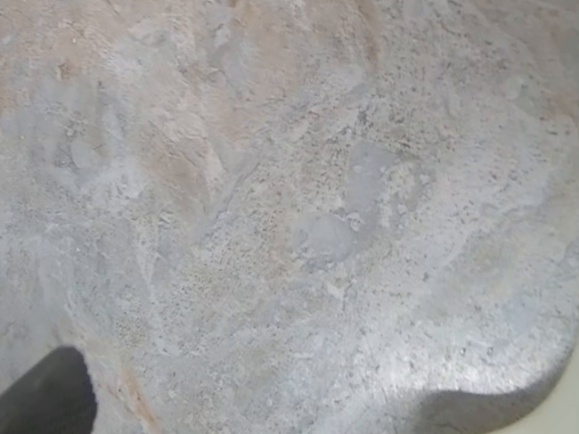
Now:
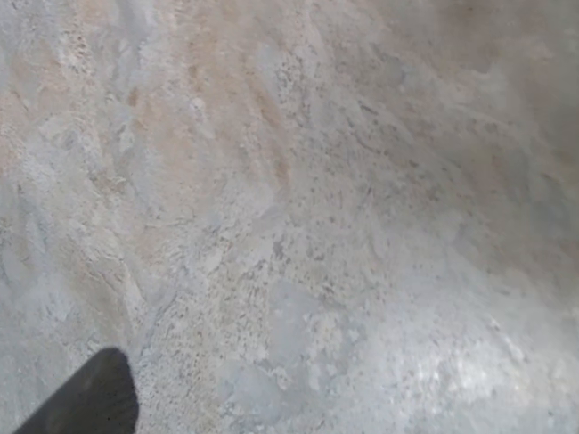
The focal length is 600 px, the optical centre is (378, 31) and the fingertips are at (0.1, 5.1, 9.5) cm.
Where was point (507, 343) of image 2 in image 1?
[552, 171]
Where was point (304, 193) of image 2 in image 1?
[391, 70]
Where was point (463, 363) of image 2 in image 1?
[515, 189]
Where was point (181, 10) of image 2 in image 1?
out of view
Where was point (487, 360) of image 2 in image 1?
[535, 185]
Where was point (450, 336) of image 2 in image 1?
[507, 170]
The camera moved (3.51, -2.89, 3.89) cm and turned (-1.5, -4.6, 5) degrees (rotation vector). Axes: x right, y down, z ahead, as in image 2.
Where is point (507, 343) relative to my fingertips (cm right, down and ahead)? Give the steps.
Match in image 1: (552, 171)
Lens distortion: small
With the camera's turn undone = (552, 171) rotated by (1.5, 4.6, -5) degrees = (616, 140)
Disparity in y = 140 - 343 = -203 px
Pixels from centre = 140 - 31 = 109 px
Depth = (focal length * move down - pixels from centre * move ahead) / disparity = (600 * (-2.89) - 109 * 3.89) / (-203) = (-1734 - 424.01) / (-203) = -2158.01 / (-203) = 10.6 cm
Right of the camera ~ 2.3 cm
Down from the camera ~ 5.1 cm
Offset = (right, down, depth) - fingertips = (2.3, 5.1, 10.6) - (0.1, 5.1, 9.5) = (2.2, 0.0, 1.1) cm
Between the fingers? maybe
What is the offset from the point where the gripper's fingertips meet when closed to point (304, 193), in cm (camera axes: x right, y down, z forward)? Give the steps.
Match in image 1: (391, 70)
Lens distortion: small
With the camera's turn undone = (391, 70) rotated by (1.5, 4.6, -5) degrees = (442, 51)
Disparity in y = 51 - 193 = -142 px
Pixels from centre = 51 - 31 = 20 px
Depth = (focal length * move down - pixels from centre * move ahead) / disparity = (600 * (-2.89) - 20 * 3.89) / (-142) = (-1734 - 77.8) / (-142) = -1811.8 / (-142) = 12.8 cm
Right of the camera ~ -1.6 cm
Down from the camera ~ 3.2 cm
Offset = (right, down, depth) - fingertips = (-1.6, 3.2, 12.8) - (0.1, 5.1, 9.5) = (-1.7, -1.9, 3.3) cm
Between the fingers? no
